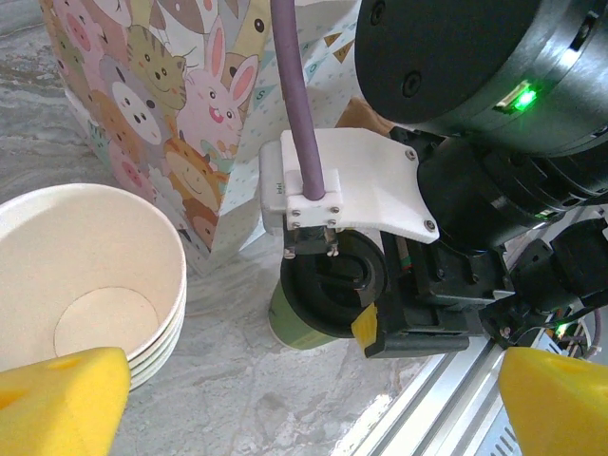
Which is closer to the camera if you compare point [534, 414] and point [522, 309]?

point [534, 414]

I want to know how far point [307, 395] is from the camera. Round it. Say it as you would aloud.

thirty-four centimetres

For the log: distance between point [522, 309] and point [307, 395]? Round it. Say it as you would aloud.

thirty centimetres

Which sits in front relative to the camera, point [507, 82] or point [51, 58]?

point [507, 82]

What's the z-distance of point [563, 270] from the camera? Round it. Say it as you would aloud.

forty-one centimetres

